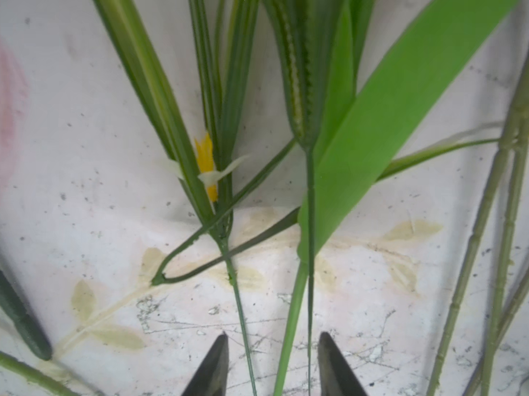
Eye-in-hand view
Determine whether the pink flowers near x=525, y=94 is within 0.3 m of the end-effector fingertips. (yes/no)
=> yes
